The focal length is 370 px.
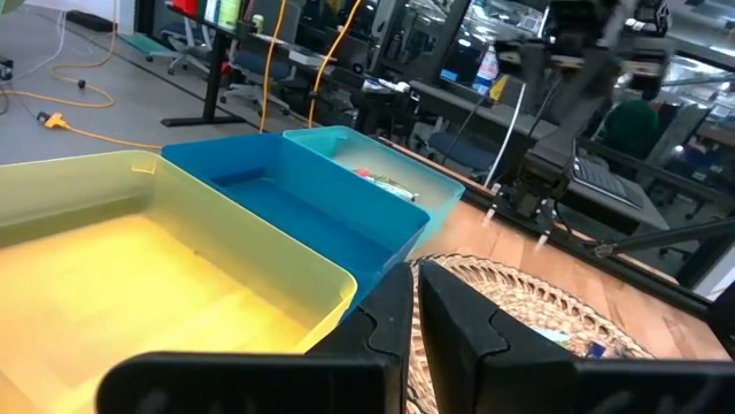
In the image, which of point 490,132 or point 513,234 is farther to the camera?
point 490,132

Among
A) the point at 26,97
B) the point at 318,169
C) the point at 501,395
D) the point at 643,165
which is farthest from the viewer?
the point at 643,165

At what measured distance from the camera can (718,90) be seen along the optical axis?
9.881 ft

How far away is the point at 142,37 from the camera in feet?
14.672

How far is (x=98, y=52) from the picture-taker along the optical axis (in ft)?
12.015

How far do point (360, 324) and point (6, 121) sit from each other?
9.336 feet

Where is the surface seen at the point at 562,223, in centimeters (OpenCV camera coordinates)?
(39.7, 2.6, 76.8)

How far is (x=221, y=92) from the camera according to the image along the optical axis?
3547mm

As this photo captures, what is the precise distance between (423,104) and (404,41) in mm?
2477

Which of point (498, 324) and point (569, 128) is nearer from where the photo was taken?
point (498, 324)

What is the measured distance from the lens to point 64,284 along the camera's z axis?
27.2 cm

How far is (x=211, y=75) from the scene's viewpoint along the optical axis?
9.322 ft

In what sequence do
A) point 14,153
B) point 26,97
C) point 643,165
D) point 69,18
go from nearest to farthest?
point 14,153 → point 26,97 → point 643,165 → point 69,18

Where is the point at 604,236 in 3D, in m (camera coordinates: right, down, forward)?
(0.598, 0.065, 0.944)

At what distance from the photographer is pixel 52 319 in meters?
0.246

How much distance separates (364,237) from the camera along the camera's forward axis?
496mm

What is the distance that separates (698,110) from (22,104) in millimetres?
4987

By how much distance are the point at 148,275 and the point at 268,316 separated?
0.105 m

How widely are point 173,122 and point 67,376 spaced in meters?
2.925

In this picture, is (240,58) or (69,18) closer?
(240,58)

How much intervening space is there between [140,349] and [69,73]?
3.718 m

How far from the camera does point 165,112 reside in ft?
9.572

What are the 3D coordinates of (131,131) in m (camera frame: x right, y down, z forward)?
(-1.570, -0.520, 2.416)
